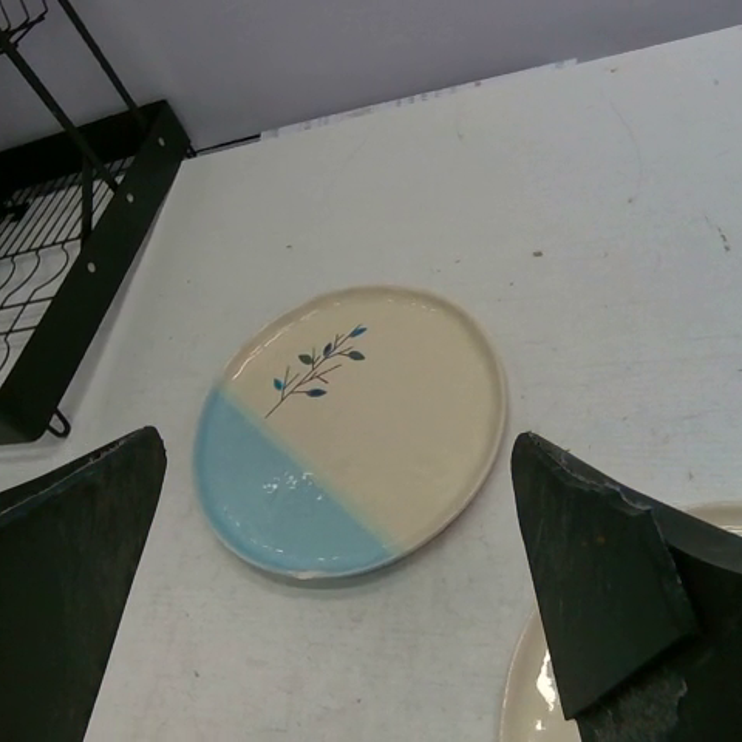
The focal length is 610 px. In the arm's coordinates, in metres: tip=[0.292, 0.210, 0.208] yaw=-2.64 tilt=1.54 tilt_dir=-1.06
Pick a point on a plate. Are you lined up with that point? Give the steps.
Plate: pixel (351, 425)
Where the gripper would land if it went straight down: (493, 639)
Offset right in the image: about -0.070 m
Offset up in the image: about 0.131 m
Image right, in the arm's axes = (cos(yaw), sin(yaw)) = (cos(-2.64), sin(-2.64)) = (-0.877, -0.481)
Image up, in the arm's axes = (-sin(yaw), cos(yaw)) = (0.481, -0.877)
Move = offset right * image right + offset up * image up = -0.070 * (-0.877, -0.481) + 0.131 * (0.481, -0.877) = (0.124, -0.081) m
New position = tip + move = (0.292, 0.210) + (0.124, -0.081) = (0.416, 0.129) m
Distance to move = sqrt(0.124^2 + (-0.081)^2) = 0.148 m
Lined up (within 0.02 m)? 0.148 >= 0.02, so no
